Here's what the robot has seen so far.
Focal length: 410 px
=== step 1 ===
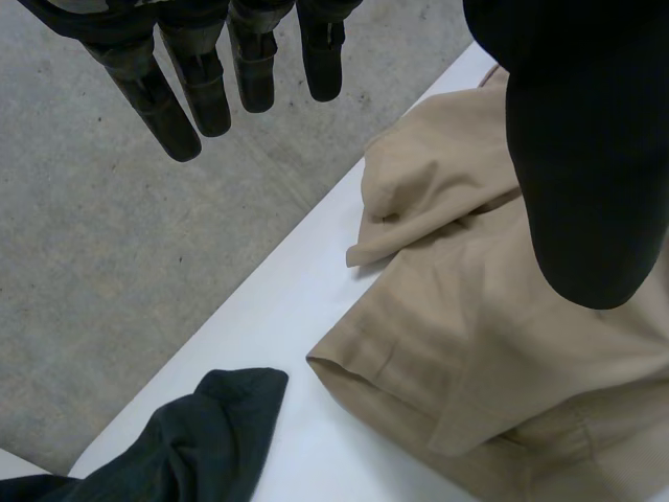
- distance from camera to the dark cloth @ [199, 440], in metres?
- ~0.329 m
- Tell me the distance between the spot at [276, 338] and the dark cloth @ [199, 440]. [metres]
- ~0.153 m
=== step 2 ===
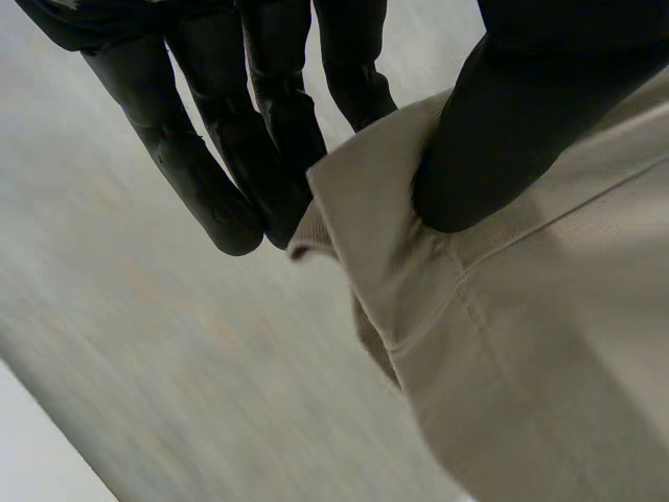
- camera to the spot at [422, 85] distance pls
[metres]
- ~0.709 m
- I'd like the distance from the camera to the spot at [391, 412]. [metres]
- ~0.641 m
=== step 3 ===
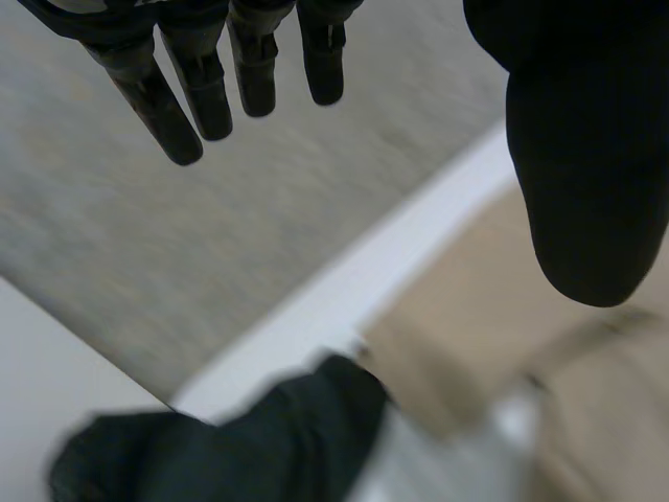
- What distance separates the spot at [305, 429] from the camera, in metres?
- ~0.353 m
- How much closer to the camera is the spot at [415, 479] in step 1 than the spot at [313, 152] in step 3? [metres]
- 0.418 m
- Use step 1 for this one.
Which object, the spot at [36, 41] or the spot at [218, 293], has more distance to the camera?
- the spot at [218, 293]
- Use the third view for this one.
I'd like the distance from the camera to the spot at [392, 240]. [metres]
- ~0.642 m
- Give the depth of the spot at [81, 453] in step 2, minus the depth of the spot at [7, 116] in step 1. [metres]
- 0.090 m
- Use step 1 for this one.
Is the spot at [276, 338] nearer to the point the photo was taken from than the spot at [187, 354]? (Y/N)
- Y
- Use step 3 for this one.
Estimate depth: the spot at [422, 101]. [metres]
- ~0.680 m
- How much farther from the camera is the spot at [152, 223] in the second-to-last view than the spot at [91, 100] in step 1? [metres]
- 0.085 m
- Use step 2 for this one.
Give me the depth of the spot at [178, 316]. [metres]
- ~0.640 m
